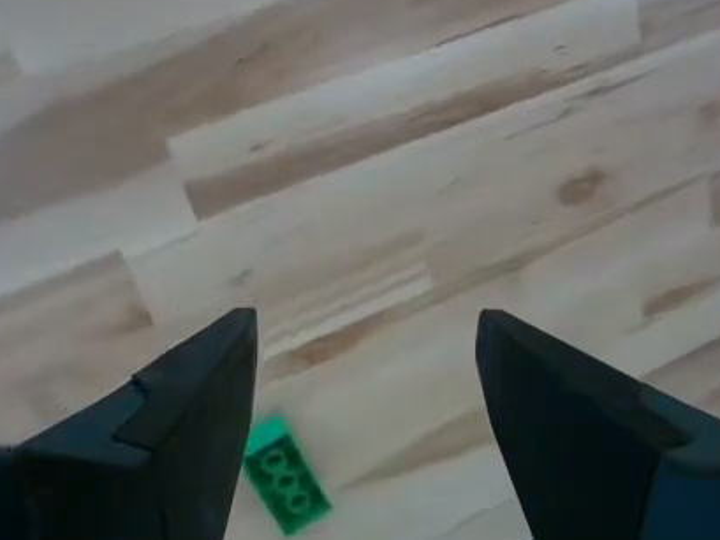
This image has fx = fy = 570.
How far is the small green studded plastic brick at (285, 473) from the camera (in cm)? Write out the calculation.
Physical size ~ 3.3 cm
Edge pixels: (257, 489), (306, 462)
Apparent size = sqrt((306 - 257)**2 + (489 - 462)**2) = 56 px
Distance from the camera = focal length * physical size / apparent size = 570 * 3.3 / 56 = 33.6 cm
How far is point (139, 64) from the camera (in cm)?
26.4
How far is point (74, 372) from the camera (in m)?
0.294
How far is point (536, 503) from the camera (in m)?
0.085
